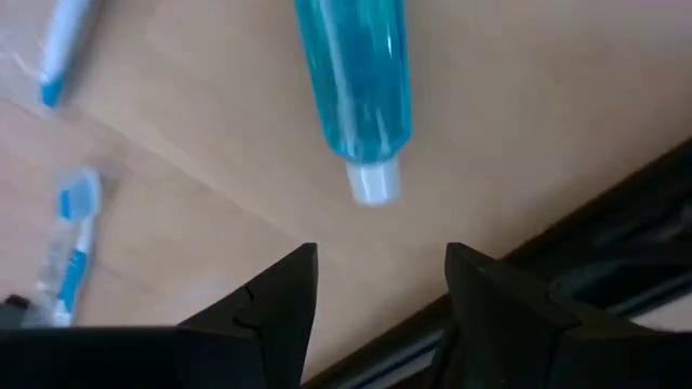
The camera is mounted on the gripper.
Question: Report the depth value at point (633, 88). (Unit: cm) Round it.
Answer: 15

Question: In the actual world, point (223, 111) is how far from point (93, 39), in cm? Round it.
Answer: 5

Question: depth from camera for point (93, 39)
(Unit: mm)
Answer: 136

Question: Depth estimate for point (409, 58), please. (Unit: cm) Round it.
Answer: 14

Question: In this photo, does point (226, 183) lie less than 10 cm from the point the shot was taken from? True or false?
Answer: false

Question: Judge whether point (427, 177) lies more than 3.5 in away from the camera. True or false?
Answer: true

